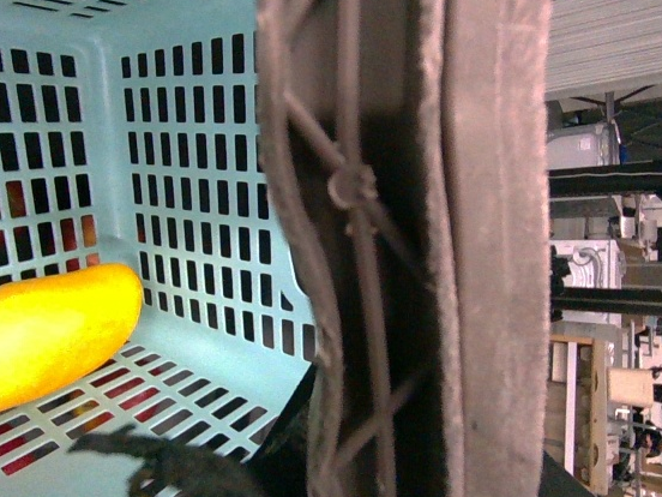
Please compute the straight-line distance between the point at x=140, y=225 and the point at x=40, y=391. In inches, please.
4.8
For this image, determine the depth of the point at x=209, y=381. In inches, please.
11.8
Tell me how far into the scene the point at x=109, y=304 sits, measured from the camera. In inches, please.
12.5
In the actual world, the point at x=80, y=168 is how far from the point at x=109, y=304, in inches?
3.5
